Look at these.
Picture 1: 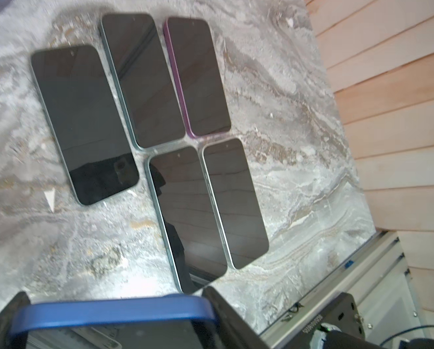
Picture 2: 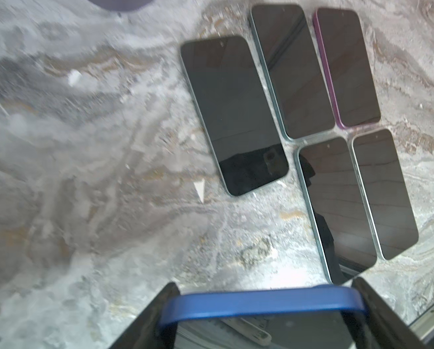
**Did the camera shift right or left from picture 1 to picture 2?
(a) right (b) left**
b

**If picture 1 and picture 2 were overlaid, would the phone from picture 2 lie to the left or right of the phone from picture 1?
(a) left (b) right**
b

